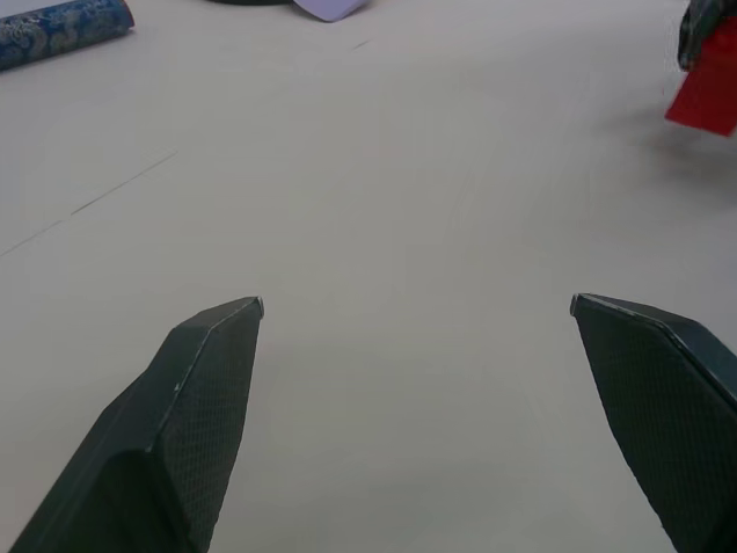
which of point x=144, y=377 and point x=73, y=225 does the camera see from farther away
point x=73, y=225
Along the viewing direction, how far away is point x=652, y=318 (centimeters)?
8 cm
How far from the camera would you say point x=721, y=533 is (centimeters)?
6 cm
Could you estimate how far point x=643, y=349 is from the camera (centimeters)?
8 cm
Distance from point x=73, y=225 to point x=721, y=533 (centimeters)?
28 cm
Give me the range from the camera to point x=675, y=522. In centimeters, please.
7 cm
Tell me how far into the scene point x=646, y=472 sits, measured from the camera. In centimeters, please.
7 cm
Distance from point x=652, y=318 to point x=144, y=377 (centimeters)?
8 cm
